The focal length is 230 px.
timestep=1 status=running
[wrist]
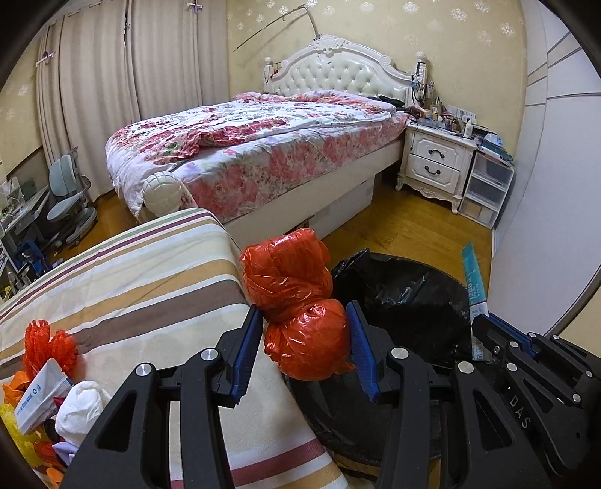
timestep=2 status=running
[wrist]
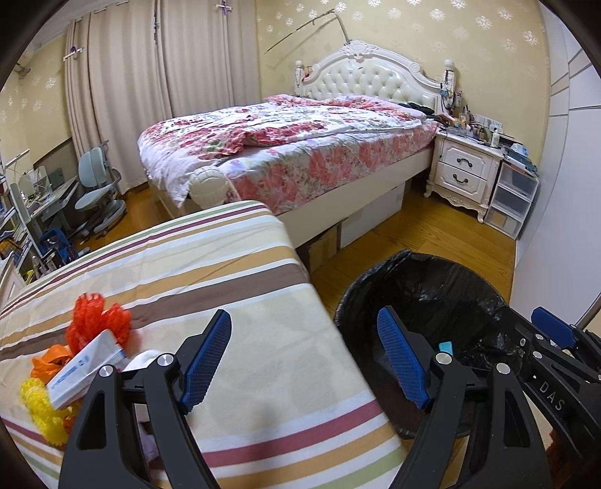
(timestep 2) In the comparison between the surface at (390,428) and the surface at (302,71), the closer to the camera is the surface at (390,428).
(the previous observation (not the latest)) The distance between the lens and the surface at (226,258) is 9.1 inches.
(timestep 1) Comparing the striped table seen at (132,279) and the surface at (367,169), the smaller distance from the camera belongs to the striped table seen at (132,279).
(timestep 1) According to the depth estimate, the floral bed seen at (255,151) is 24.0 inches from the camera.
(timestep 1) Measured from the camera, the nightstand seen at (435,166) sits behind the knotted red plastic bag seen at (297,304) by 49.2 inches.
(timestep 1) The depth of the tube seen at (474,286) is 5.6 inches.
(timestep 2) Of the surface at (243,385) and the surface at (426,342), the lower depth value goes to the surface at (426,342).
